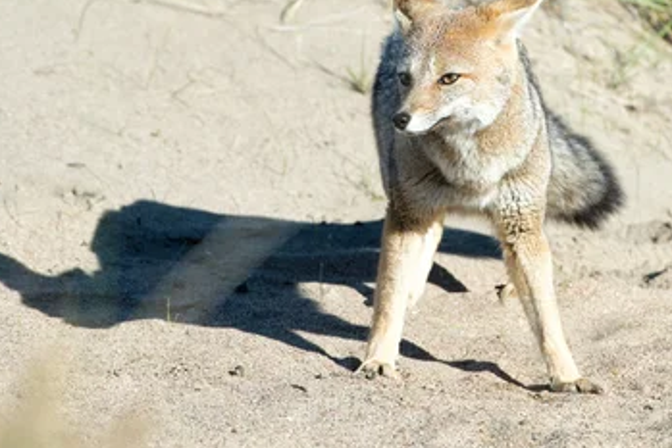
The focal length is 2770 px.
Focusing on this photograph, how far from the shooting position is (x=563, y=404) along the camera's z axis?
10001 millimetres

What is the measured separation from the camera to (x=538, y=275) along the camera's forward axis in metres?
10.7

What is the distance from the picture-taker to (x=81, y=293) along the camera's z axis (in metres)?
11.9

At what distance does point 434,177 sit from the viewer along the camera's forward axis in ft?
35.2

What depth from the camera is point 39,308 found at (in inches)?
452

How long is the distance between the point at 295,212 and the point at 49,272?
2.11 metres

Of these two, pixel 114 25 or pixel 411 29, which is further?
pixel 114 25

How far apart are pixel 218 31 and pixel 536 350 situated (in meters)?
4.64

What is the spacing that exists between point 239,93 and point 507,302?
9.77 ft

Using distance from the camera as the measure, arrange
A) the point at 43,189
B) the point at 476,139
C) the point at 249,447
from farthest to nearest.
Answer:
1. the point at 43,189
2. the point at 476,139
3. the point at 249,447

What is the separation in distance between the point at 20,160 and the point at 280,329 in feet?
8.68

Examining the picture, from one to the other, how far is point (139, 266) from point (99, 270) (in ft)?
0.84

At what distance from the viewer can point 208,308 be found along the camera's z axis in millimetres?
11789

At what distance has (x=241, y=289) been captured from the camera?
486 inches

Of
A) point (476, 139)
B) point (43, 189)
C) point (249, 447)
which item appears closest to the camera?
point (249, 447)

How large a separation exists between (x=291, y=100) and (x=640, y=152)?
1.98 m

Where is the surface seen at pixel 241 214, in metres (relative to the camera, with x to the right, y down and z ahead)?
(-0.47, -0.05, 13.83)

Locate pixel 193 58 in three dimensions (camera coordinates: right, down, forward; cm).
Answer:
(-79, -92, 1532)

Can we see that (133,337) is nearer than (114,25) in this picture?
Yes

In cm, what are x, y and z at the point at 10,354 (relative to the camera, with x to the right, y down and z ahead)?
(-121, 49, 1026)

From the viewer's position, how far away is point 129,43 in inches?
602

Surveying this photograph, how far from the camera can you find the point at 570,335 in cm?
1184

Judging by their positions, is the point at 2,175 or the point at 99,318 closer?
the point at 99,318
